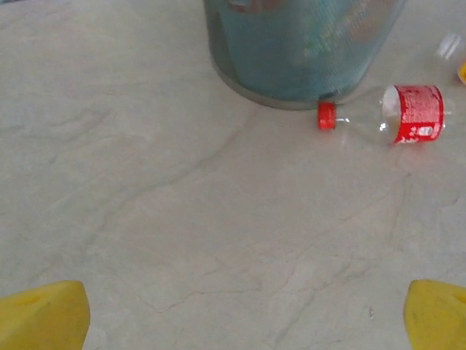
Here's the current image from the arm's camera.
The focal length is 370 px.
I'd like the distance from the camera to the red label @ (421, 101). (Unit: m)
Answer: Around 0.390 m.
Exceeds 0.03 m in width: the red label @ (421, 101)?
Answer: yes
